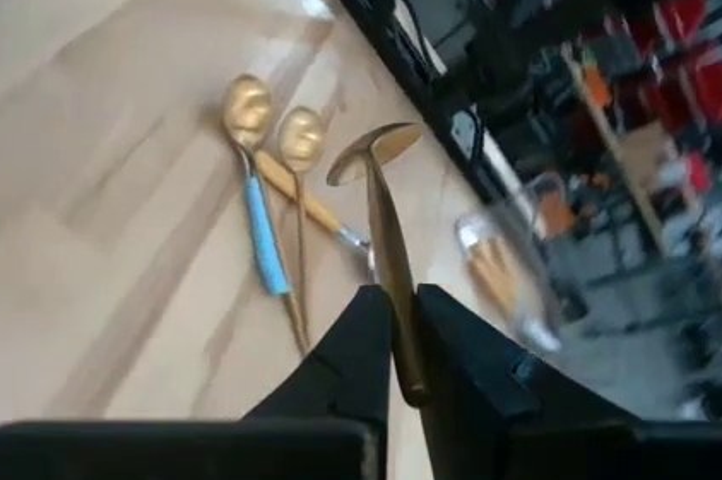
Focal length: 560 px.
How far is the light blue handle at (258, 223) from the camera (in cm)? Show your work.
Real size ≈ 8.6 cm
Edge pixels: (246, 180), (278, 295)
Size in pixels = √((278 - 246)² + (295 - 180)²) = 119 px
Distance from the camera = focal length · real size / size in pixels = 560 · 8.6 / 119 = 40.5 cm
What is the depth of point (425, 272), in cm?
58.2
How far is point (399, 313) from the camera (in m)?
0.097
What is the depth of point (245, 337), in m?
0.355
